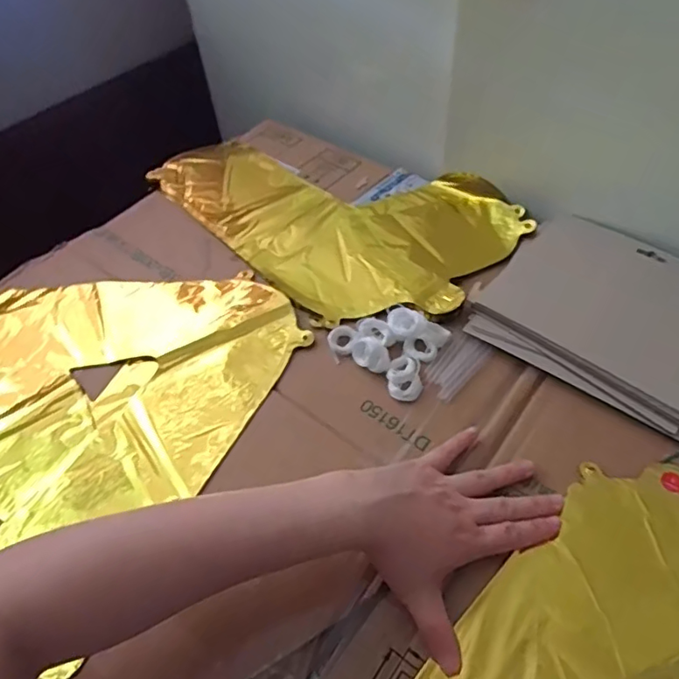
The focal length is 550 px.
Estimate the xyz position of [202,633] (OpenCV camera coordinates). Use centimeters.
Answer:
(-9.7, 20.9, 39.2)

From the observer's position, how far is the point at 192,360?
0.488 meters

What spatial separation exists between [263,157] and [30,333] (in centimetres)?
34.6

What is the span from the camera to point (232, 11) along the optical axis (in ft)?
2.867

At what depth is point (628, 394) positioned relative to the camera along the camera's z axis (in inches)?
17.56

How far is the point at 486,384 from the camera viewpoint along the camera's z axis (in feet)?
1.525

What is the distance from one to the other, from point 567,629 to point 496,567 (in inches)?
2.11

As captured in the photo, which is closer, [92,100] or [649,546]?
[649,546]

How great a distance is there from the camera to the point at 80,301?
21.43 inches

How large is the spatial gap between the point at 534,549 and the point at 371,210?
1.266 ft

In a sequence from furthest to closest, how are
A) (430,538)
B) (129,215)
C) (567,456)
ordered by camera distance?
1. (129,215)
2. (567,456)
3. (430,538)

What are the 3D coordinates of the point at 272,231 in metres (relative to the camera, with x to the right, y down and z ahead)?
(-0.073, -0.118, 0.603)

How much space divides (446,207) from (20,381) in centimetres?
46.0

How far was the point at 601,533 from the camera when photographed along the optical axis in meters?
0.381

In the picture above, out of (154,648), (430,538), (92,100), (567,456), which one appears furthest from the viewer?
(92,100)

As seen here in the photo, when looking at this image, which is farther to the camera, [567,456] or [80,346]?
[80,346]

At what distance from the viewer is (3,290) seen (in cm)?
56.8

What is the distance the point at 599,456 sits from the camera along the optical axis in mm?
420

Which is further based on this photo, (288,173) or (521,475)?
(288,173)

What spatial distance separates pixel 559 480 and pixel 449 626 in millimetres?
136

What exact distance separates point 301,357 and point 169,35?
1097 millimetres

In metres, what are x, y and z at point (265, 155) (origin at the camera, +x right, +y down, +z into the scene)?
(-0.094, -0.235, 0.706)

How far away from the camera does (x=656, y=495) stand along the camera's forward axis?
0.396 m
